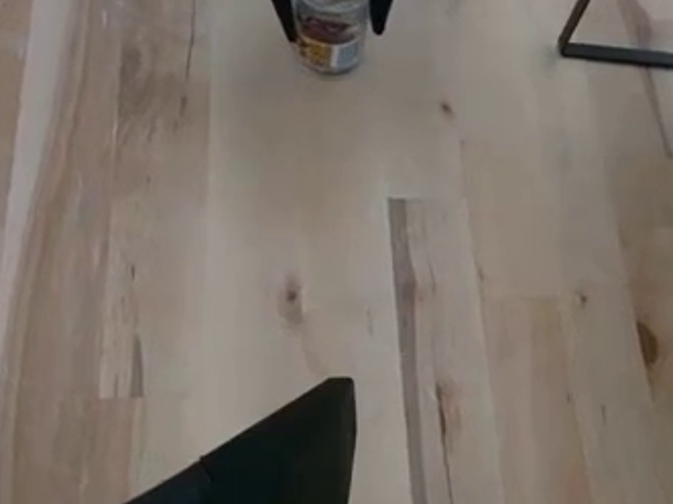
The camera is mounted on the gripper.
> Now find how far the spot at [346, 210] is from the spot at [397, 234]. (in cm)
Approximately 2.9 centimetres
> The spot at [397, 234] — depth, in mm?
Approximately 347 millimetres
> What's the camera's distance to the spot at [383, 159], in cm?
Approximately 36.5 centimetres
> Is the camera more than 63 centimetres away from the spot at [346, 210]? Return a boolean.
False
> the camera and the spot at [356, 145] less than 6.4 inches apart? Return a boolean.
False
